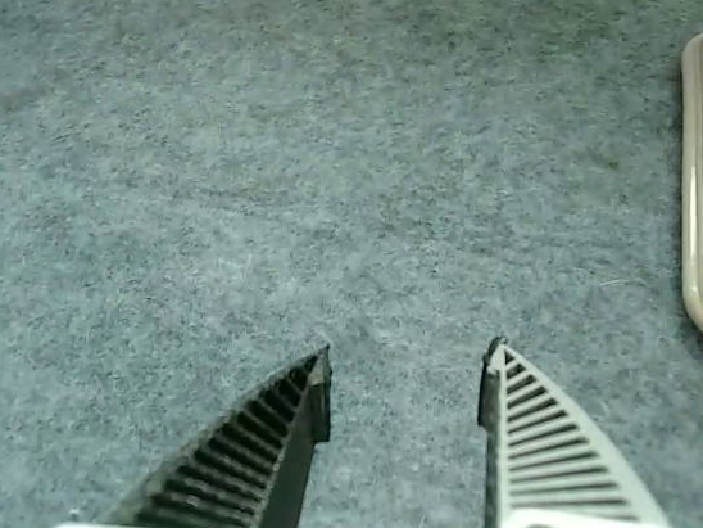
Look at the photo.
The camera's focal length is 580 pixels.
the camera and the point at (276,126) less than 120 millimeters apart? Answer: nope
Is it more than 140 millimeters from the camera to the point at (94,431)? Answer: yep
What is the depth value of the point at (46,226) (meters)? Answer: The depth is 0.228 meters.
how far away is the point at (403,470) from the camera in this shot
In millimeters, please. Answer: 168 millimeters, roughly.
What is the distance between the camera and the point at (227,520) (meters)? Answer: 0.081 meters, roughly.
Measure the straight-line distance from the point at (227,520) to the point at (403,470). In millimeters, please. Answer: 95 millimeters
